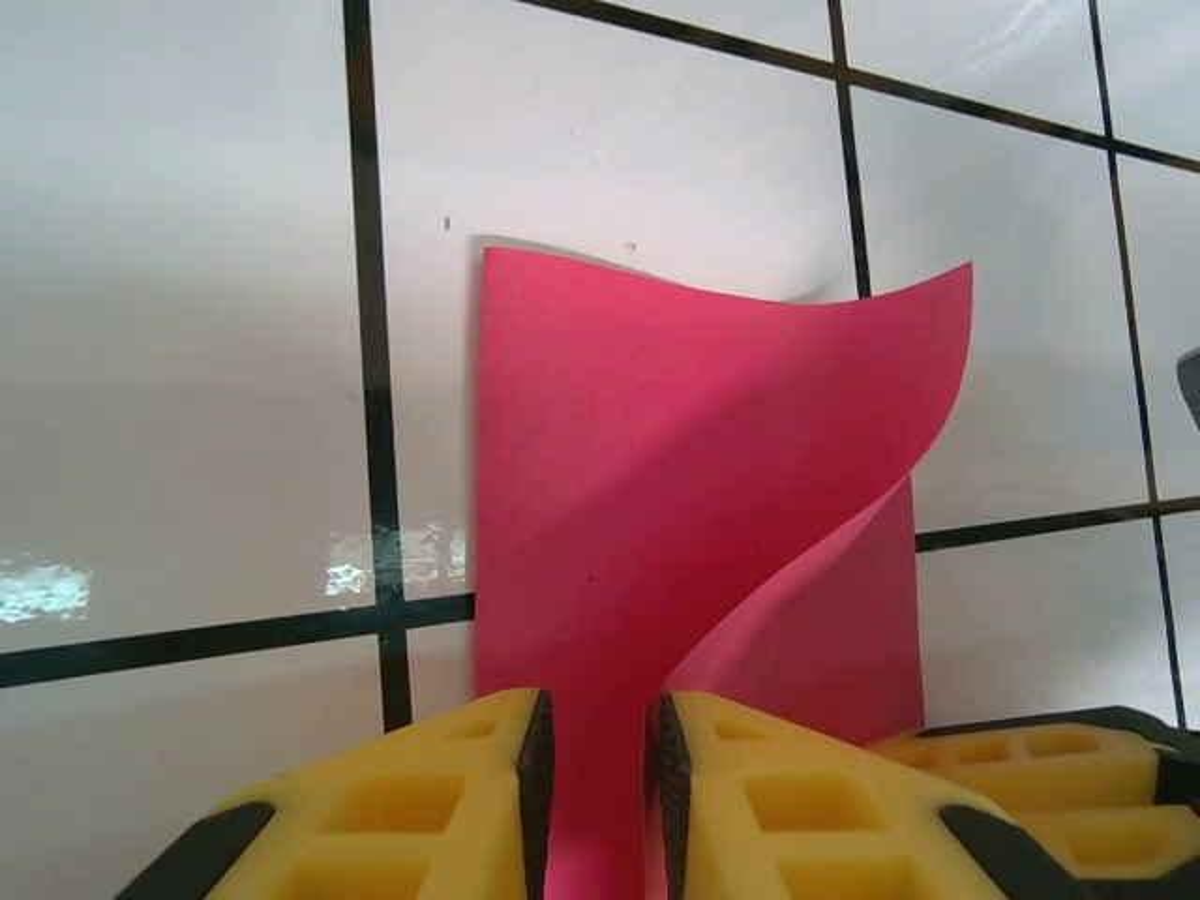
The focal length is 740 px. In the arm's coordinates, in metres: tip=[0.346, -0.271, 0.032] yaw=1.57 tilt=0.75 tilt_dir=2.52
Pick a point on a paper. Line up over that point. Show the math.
Paper: at (694, 450)
Where the gripper would land: (538, 695)
Gap right in the image ≈ 0.028 m
Gap up in the image ≈ 0.039 m
Image right, in the arm's axes = (cos(yaw), sin(yaw)) = (cos(1.57), sin(1.57)) = (0.001, 1.000)
Image up, in the arm's axes = (-sin(yaw), cos(yaw)) = (-1.000, 0.001)
Move = gap right * image right + gap up * image up = 0.028 * (0.001, 1.000) + 0.039 * (-1.000, 0.001) = (-0.039, 0.028) m
Target = tip + move = (0.346, -0.271) + (-0.039, 0.028) = (0.307, -0.243) m
Length of the move = sqrt((-0.039)^2 + 0.028^2) = 0.048 m
Lined up to begin with (within 0.02 m)? 0.048 >= 0.02, so no
